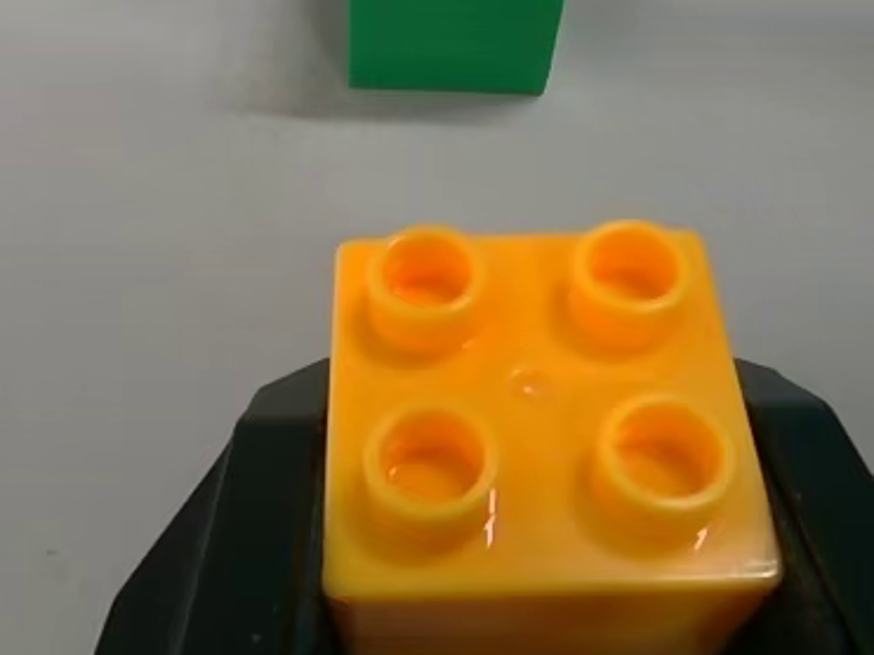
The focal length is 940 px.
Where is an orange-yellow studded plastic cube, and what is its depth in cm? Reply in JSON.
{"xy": [552, 550], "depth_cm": 6.6}
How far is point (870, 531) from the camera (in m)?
0.065
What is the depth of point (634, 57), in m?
0.151
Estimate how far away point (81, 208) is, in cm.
12.3
